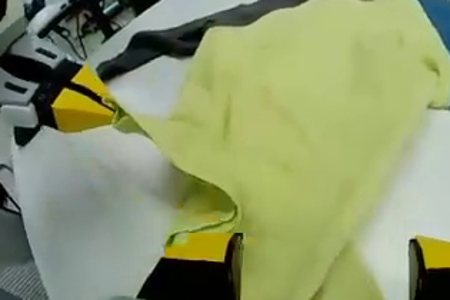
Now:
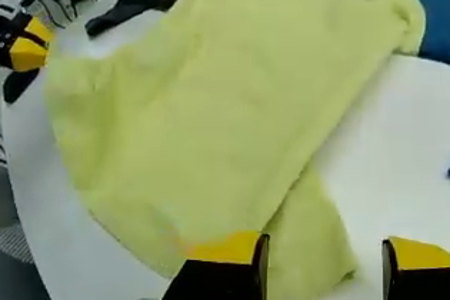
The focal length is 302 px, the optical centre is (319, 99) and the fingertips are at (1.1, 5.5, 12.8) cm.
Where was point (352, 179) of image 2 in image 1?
[392, 248]
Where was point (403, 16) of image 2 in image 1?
[432, 66]
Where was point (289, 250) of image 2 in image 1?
out of view
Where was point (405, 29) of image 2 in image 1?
[435, 80]
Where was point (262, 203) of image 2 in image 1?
[305, 283]
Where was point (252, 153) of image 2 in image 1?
[288, 226]
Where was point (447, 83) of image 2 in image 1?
out of view
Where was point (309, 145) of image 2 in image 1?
[347, 215]
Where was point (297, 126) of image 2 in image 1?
[334, 195]
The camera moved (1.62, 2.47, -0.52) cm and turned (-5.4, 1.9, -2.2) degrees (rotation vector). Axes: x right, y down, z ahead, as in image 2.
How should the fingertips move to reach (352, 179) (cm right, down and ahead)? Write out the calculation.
In image 1: (392, 248)
Lens distortion: too large to triangulate
Estimated depth: about 16.6 cm
Right of the camera = (x - centre x) * depth / focal length = (352 - 319) * 16.6 / 302 = 1.8 cm
Down from the camera = (y - centre y) * depth / focal length = (179 - 99) * 16.6 / 302 = 4.4 cm
From the fingertips = (right, down, depth) - fingertips = (1.8, 4.4, 16.6) - (1.1, 5.5, 12.8) = (0.7, -1.1, 3.8) cm
If I closed now, would that point be between the fingertips? no
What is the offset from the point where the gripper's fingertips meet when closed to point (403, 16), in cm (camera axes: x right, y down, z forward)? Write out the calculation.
In image 1: (432, 66)
Lens distortion: too large to triangulate
Estimated depth: about 24.9 cm
Right of the camera: about 7.3 cm
Down from the camera: about -7.3 cm
From the fingertips = (right, down, depth) - fingertips = (7.3, -7.3, 24.9) - (1.1, 5.5, 12.8) = (6.2, -12.8, 12.1) cm
If I closed now, would that point be between the fingertips? no
